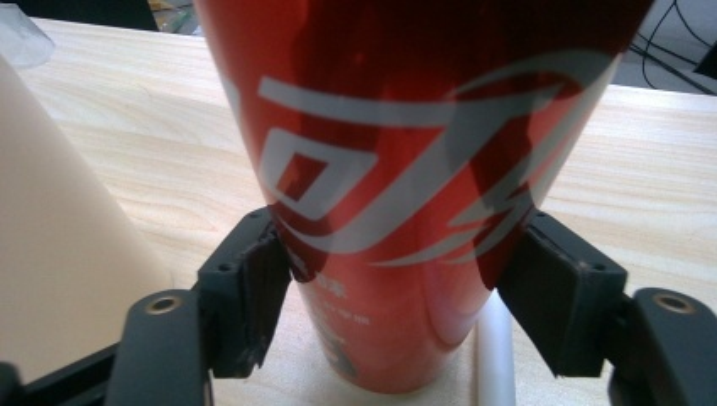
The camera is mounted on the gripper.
Along the viewing direction, how far away is the point at column 374, row 308 in cm? No need to be exact. Don't use digits.
Seven centimetres.
Depth to the point at column 694, row 185, please. I need it in cm. No need to be exact. Don't use digits.
Nineteen centimetres.
depth of the point at column 171, row 279
I need it in cm. No need to be exact. Don't use digits.
Sixteen centimetres.
Distance from camera: which is greater, the point at column 60, row 268 or the point at column 291, row 219?
The point at column 60, row 268.
what is distance of the point at column 656, row 127 to the camera
I need it in cm. No need to be exact. Don't use digits.
Twenty-one centimetres.
How much distance separates the camera from the point at column 607, row 271 in cm? No need to be exact. Don't use digits.
Seven centimetres.
